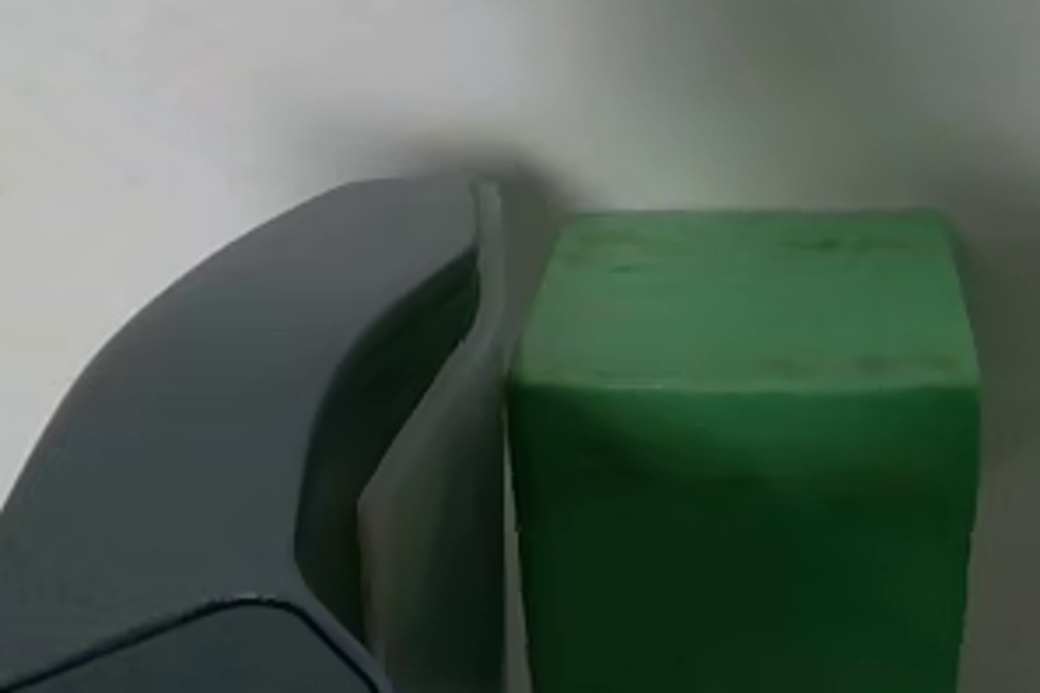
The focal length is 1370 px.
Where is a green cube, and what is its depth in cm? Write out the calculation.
Pixel: (744, 463)
Edges: (512, 474), (978, 474)
Apparent size = 978 − 512 = 466 px
True size ≈ 3.8 cm
Depth = focal length × true size ÷ apparent size = 1370 × 3.8 ÷ 466 = 11.2 cm
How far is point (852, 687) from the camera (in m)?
0.120
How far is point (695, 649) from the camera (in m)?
0.120
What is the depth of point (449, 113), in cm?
14.5
